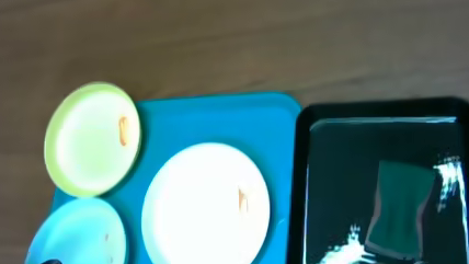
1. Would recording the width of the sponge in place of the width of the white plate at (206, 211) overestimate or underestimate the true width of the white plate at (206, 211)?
underestimate
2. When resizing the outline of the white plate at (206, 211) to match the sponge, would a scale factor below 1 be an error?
no
